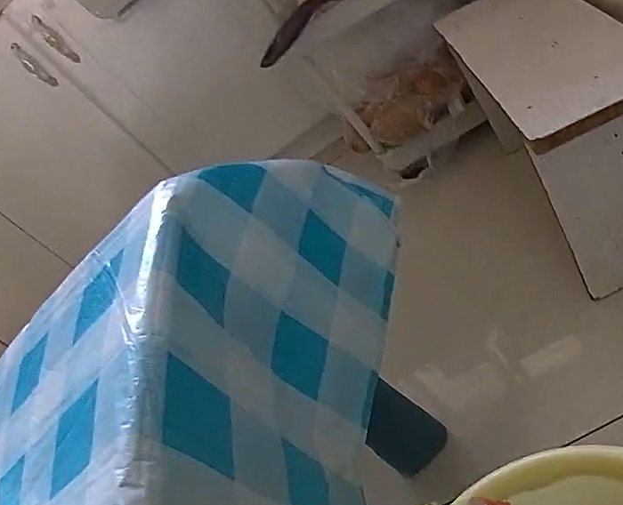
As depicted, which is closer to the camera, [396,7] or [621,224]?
[621,224]

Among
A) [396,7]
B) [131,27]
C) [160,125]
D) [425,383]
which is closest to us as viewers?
[425,383]

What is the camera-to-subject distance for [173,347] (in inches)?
11.59

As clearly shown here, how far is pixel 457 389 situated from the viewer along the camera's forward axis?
62.5 centimetres

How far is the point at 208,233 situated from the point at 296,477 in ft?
0.594

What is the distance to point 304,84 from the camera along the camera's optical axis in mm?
1069

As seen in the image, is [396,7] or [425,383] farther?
[396,7]

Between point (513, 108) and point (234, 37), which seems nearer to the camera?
point (513, 108)

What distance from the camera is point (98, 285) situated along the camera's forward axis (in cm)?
37.7

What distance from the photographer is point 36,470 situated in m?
0.302

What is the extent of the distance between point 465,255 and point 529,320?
0.521 feet

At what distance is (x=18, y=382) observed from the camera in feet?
1.356

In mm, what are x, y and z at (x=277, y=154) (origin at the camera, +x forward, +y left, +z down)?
(1161, 79, -210)

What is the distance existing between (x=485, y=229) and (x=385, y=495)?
0.396 metres

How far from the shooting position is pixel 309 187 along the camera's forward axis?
0.514 meters

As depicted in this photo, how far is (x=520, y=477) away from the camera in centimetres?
28.0

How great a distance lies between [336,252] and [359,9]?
0.419m

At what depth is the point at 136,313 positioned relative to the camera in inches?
11.79

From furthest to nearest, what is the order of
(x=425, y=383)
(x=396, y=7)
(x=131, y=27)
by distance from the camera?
(x=131, y=27) → (x=396, y=7) → (x=425, y=383)

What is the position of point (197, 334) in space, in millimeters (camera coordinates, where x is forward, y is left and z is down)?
(322, 69, 46)

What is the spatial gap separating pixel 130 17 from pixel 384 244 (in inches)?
28.49

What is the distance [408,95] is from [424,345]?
403mm

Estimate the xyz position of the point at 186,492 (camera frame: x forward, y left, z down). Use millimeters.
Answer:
(238, 64, 108)
